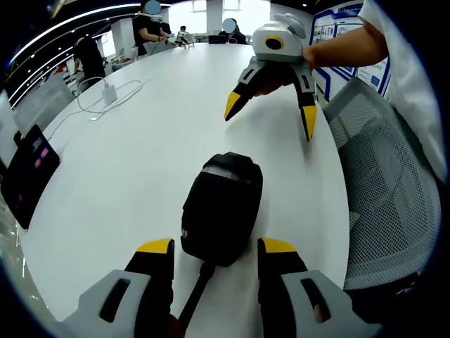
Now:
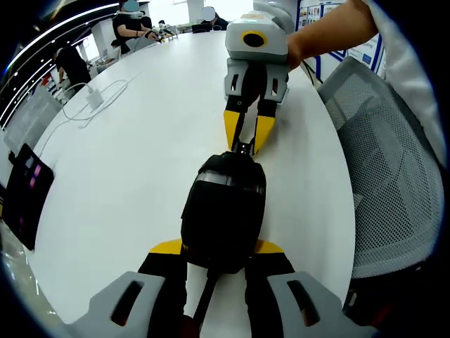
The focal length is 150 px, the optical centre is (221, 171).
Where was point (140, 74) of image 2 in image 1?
[155, 77]
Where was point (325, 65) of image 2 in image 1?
[334, 86]
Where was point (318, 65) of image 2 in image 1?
[328, 86]
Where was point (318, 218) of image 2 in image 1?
[313, 228]
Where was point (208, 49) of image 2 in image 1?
[223, 61]
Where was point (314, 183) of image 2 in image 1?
[312, 194]
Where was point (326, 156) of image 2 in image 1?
[326, 171]
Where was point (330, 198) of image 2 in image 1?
[326, 210]
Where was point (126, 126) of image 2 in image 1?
[138, 124]
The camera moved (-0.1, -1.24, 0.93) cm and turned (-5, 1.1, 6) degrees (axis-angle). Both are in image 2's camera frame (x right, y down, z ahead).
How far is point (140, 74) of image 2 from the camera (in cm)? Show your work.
Same point in image 1: (155, 77)
Lens distortion: too large to triangulate
Depth ≈ 39.0 cm
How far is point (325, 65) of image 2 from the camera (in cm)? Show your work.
Same point in image 1: (334, 86)
Lens distortion: too large to triangulate
Depth ≈ 168.9 cm
